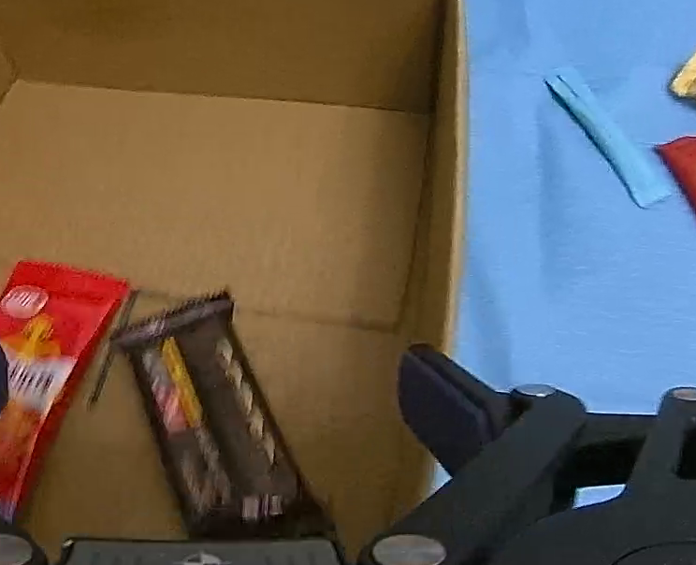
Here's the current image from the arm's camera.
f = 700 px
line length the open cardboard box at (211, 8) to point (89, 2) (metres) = 0.071
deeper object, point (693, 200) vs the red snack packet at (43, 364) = point (693, 200)
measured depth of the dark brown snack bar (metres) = 0.257
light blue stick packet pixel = (609, 144)
